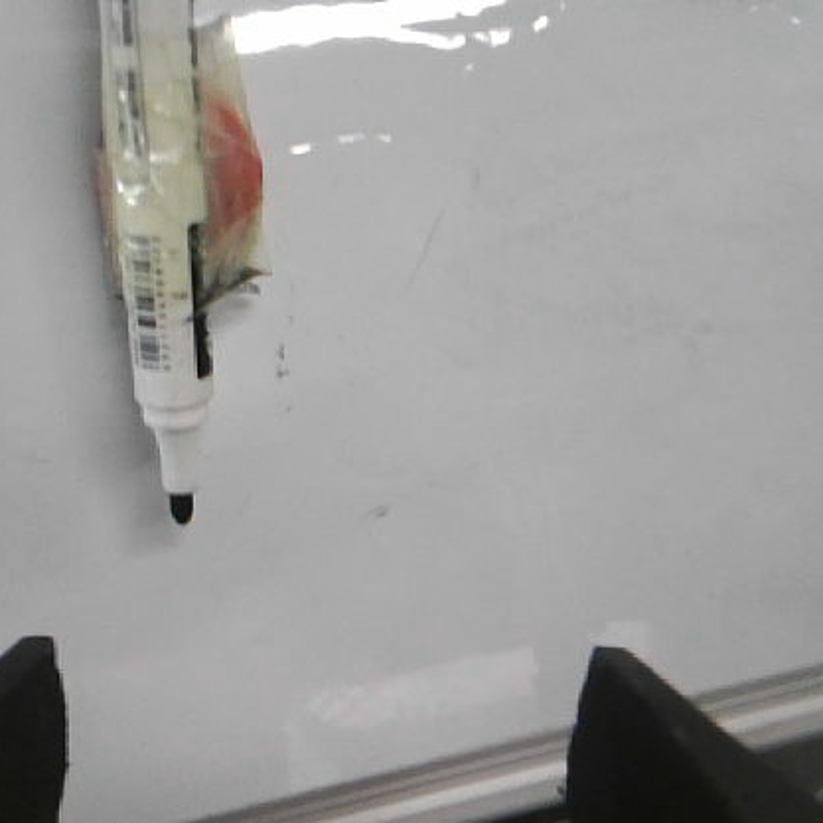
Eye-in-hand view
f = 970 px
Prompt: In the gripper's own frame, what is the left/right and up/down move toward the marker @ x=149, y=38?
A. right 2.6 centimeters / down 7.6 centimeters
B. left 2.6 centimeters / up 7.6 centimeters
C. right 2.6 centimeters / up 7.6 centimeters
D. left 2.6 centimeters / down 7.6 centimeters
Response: B.

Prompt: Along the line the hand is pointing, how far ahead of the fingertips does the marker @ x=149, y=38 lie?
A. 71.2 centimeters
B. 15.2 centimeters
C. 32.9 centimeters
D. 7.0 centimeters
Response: D.

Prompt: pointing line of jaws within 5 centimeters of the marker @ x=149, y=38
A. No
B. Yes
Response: A.

